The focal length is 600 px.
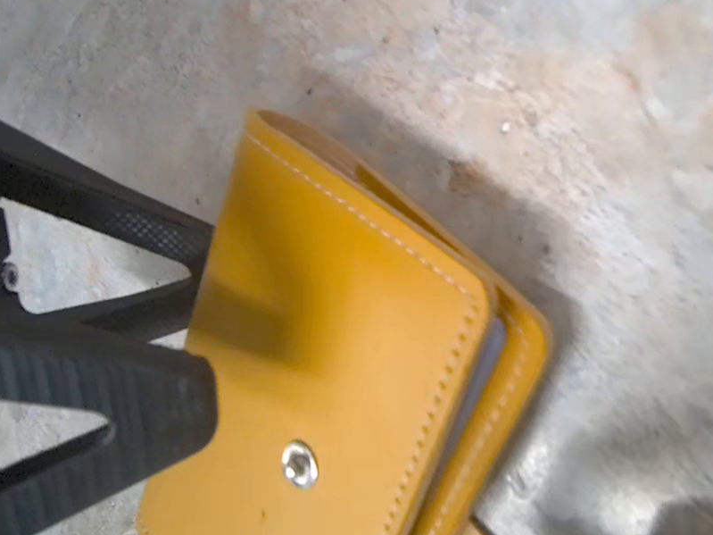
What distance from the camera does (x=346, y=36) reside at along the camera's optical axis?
0.452 feet

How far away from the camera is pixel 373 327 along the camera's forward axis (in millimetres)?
106

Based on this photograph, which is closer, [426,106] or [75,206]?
[426,106]

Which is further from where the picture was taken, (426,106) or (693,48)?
(426,106)

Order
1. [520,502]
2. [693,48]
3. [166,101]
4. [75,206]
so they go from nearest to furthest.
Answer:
[693,48] → [520,502] → [75,206] → [166,101]

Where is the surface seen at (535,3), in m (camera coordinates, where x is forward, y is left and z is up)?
(0.101, -0.032, 0.044)

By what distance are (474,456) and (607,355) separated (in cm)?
2.7

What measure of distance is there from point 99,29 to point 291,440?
161 millimetres

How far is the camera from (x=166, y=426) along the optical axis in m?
0.13

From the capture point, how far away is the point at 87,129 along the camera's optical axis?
0.23m

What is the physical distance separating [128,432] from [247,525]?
0.096 feet

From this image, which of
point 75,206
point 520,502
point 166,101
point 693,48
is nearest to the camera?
point 693,48

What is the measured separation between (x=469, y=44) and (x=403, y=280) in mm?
46

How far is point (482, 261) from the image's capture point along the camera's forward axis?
4.35 inches

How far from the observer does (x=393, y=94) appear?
12.8cm

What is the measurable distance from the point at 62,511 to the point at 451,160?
3.76 inches

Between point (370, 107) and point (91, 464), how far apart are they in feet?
0.27

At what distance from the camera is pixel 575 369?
0.10 metres

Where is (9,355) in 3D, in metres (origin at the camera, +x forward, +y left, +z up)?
(0.113, 0.050, -0.012)

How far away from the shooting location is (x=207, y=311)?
0.14m

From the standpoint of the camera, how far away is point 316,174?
0.373 ft

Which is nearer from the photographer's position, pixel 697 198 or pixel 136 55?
pixel 697 198

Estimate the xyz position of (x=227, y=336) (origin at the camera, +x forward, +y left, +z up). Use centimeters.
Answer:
(13.6, 2.4, -1.3)
